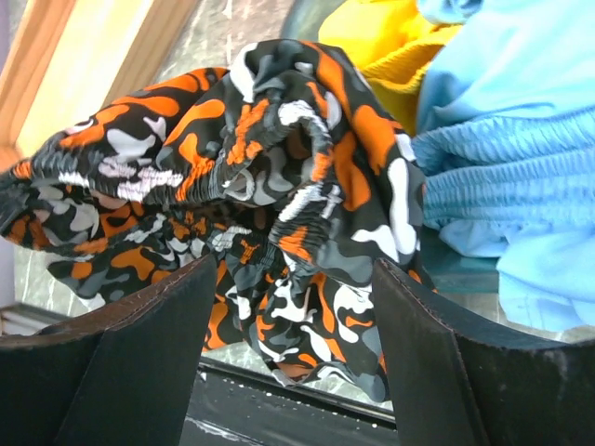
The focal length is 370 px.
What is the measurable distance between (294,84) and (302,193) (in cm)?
5.4

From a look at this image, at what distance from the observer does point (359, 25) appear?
26.9cm

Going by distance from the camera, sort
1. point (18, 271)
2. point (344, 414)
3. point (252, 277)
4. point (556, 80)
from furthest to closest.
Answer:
point (18, 271), point (344, 414), point (252, 277), point (556, 80)

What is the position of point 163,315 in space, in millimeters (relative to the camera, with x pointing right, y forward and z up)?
(-37, 96, -25)

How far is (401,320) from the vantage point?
0.339ft

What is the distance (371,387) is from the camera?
23.8 cm

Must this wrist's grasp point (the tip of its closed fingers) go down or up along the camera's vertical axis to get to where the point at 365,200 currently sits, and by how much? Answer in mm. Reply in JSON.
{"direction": "up", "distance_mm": 29}

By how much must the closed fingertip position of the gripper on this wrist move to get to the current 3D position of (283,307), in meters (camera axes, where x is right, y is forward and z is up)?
(-0.011, 0.131, -0.047)

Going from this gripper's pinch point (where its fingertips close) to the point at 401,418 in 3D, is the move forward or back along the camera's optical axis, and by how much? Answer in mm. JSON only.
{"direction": "back", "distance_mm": 46}

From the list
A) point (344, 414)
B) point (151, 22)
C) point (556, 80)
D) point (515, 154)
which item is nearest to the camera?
point (556, 80)

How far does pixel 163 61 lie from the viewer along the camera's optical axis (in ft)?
1.527

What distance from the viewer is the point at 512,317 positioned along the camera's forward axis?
0.254m

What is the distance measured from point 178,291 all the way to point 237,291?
0.220 m

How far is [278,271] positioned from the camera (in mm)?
301

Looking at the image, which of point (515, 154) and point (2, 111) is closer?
point (515, 154)

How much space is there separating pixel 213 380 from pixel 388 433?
216mm

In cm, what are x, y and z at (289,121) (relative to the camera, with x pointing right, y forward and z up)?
(-0.7, 17.1, 4.7)

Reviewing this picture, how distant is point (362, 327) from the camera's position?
0.218 metres

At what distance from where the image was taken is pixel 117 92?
0.454m

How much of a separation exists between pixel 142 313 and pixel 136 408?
2.1 cm

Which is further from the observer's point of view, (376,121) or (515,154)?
(515,154)

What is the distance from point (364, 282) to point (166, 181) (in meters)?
0.136

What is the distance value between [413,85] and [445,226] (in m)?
0.108

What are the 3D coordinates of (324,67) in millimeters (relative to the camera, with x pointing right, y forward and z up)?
(10, 186, 79)

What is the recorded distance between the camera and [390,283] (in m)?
0.116

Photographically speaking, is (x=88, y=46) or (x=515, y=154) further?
(x=88, y=46)

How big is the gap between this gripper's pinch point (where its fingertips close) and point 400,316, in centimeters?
5.6
